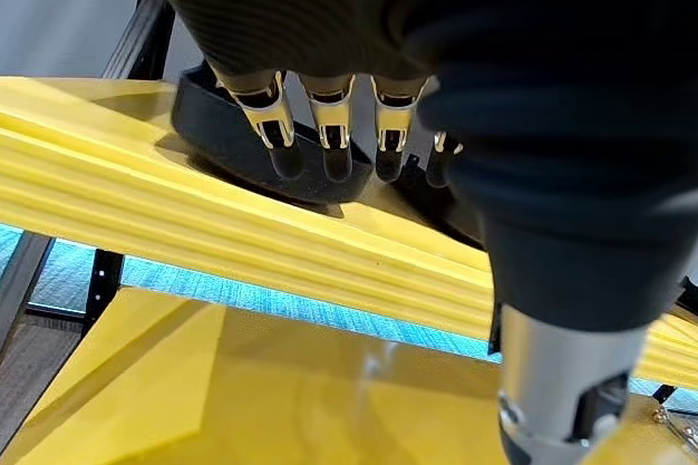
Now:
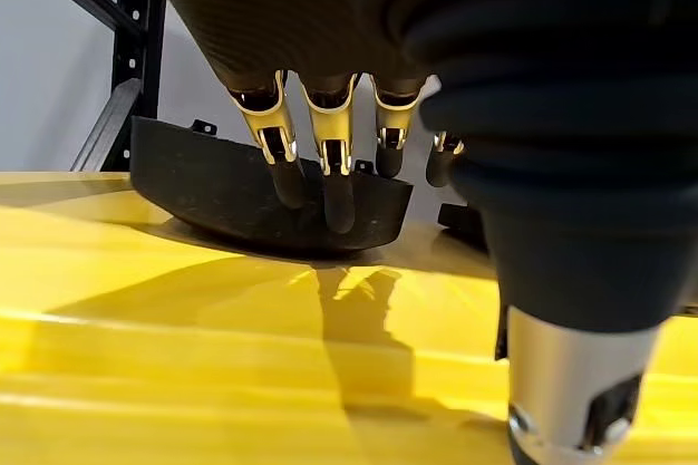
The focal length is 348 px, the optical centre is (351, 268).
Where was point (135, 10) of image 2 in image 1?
out of view
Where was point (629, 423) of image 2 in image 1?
on the gripper
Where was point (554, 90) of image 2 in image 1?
on the gripper
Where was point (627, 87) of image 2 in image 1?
on the gripper
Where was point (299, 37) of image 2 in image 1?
on the gripper
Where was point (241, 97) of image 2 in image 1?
on the gripper
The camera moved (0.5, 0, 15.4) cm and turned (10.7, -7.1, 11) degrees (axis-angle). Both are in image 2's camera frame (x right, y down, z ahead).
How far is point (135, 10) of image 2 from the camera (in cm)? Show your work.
Same point in image 1: out of view, so can't triangulate
Depth by eye ≈ 48.5 cm
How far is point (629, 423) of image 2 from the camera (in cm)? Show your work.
Same point in image 1: it moves with the camera, so can't triangulate
Depth by eye ≈ 6.6 cm
